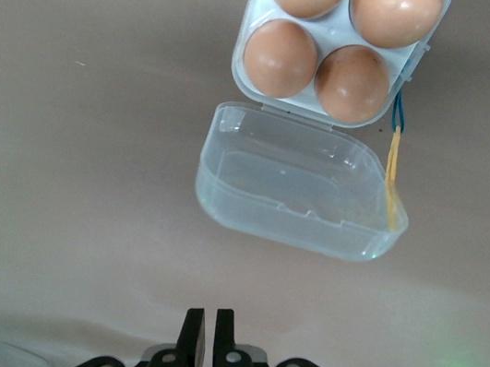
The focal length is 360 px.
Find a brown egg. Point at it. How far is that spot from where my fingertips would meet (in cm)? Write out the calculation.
Where the fingertips would meet: at (210, 330), depth ≈ 16.4 cm
Brown egg: at (281, 58), depth ≈ 19.9 cm
Forward = object depth − fingertip depth = 19.9 − 16.4 = 3.5 cm
Right of the fingertips ≈ 3.8 cm
Down from the fingertips ≈ -13.9 cm
Total distance = √(forward² + right² + down²) = √(3.5² + 3.8² + (-13.9)²) = 14.8 cm
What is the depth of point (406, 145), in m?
0.277
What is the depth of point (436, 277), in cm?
36.6
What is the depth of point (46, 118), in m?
0.294
